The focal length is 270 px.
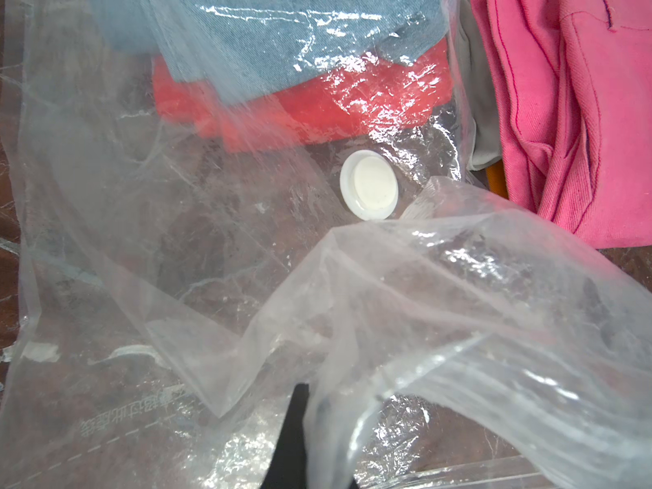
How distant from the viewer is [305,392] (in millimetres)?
82

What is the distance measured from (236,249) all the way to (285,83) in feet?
0.415

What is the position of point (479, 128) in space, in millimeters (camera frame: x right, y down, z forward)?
(162, -116, 302)

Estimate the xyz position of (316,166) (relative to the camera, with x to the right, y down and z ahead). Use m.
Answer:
(-0.010, -0.066, 0.246)

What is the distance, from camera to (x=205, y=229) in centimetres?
21.7

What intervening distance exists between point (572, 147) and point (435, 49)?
5.56 inches

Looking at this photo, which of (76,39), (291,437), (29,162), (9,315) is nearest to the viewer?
(291,437)

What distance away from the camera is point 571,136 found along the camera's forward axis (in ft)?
0.813

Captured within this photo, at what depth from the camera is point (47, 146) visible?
19.8 cm

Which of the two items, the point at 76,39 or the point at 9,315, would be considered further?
the point at 76,39

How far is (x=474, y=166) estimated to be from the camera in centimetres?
30.1

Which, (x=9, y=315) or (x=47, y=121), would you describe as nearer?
(x=9, y=315)

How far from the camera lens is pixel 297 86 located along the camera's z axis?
0.712 feet

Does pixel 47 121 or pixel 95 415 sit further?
pixel 47 121

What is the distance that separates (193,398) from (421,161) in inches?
10.77

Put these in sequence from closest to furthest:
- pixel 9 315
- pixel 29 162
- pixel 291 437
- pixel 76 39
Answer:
pixel 291 437, pixel 9 315, pixel 29 162, pixel 76 39

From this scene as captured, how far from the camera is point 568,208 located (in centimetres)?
24.6

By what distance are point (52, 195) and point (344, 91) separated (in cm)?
23.9

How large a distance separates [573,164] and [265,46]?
0.264 meters

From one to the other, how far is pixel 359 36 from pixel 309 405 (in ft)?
0.717

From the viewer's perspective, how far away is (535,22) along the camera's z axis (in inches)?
10.31

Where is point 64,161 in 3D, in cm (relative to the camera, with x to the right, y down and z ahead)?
(-20.3, -6.1, 19.9)

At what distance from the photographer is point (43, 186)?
0.192 meters
